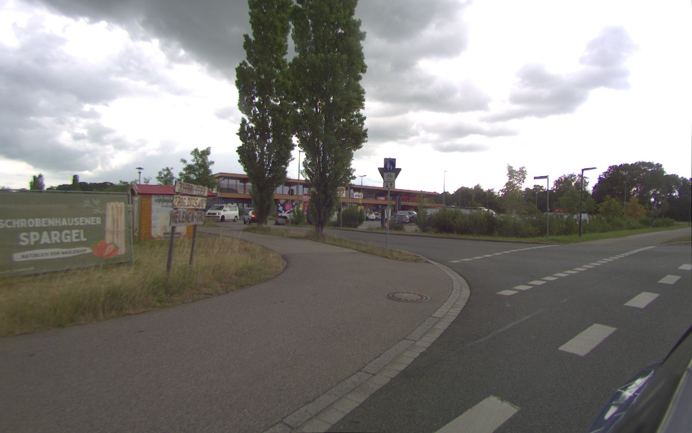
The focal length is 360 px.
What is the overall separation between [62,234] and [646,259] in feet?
53.2

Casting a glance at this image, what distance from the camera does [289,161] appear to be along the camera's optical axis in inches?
958

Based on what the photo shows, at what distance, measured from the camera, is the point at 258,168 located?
22720 mm

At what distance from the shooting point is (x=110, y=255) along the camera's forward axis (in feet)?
30.4

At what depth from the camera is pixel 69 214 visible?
8.55 meters

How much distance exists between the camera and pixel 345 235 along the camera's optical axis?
20.4 metres

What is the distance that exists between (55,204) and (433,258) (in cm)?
1018

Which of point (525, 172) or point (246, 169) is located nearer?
point (246, 169)

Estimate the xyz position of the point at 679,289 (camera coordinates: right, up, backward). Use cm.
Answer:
(640, -141, -677)

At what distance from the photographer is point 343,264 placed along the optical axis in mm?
9467

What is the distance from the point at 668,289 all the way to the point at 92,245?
41.4ft

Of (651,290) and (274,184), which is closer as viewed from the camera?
(651,290)

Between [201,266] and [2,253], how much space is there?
4170 millimetres

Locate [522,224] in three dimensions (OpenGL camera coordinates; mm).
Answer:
(12014, -757, -23787)

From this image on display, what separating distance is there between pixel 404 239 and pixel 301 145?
6.90 m

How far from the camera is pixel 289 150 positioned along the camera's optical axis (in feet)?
77.1

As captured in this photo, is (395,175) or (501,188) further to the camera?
(501,188)

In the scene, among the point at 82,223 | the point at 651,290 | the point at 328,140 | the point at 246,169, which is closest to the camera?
the point at 651,290

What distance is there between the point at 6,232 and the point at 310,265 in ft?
21.5

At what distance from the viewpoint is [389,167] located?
12432mm

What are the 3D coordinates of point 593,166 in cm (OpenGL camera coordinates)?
(1435, 252, -2034)

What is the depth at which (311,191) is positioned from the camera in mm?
17561

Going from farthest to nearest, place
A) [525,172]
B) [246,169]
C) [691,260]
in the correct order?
[525,172] > [246,169] > [691,260]
